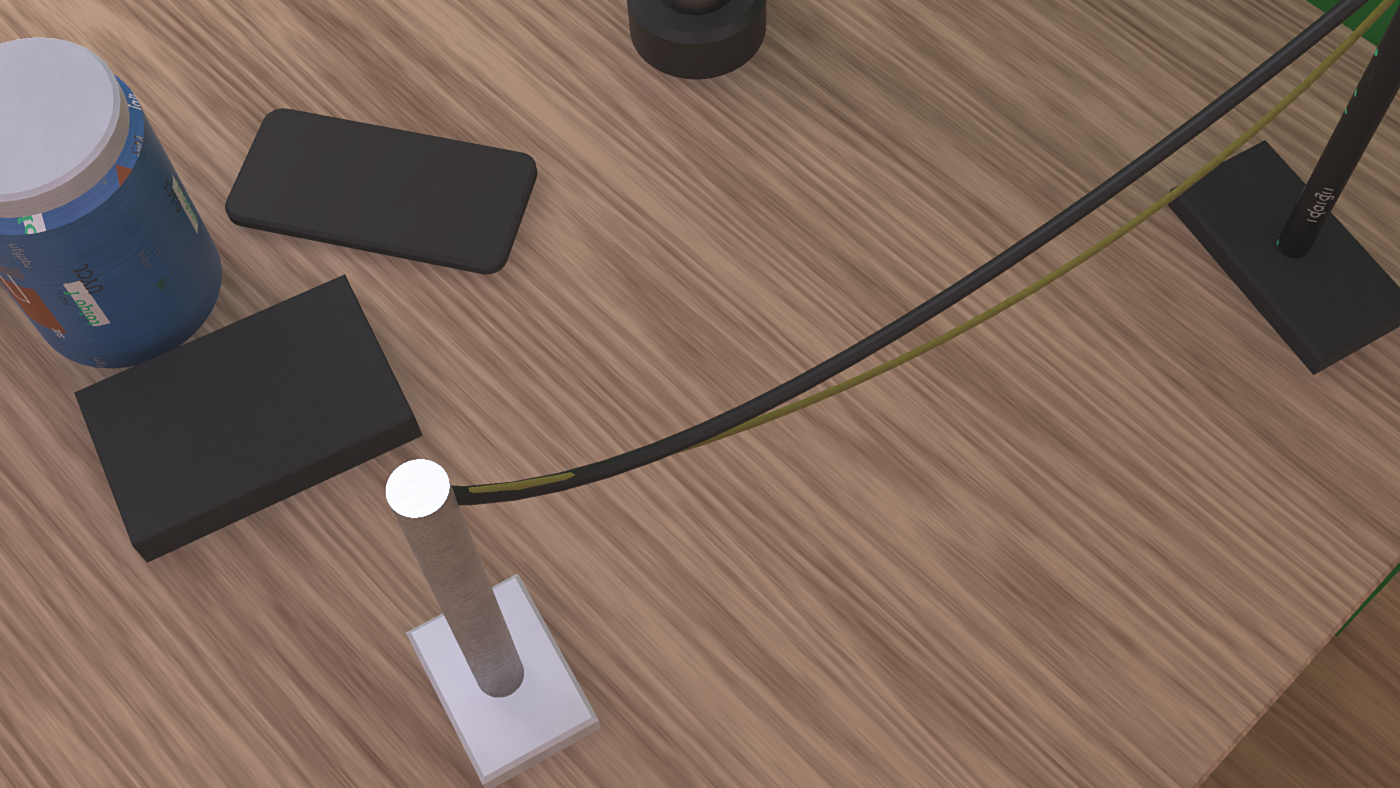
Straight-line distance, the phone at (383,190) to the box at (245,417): 0.137 meters.
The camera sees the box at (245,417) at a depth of 0.716 meters.
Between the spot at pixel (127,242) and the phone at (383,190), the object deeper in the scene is the phone at (383,190).
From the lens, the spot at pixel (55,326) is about 0.716 meters away.
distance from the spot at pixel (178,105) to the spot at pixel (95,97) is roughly 0.173 meters
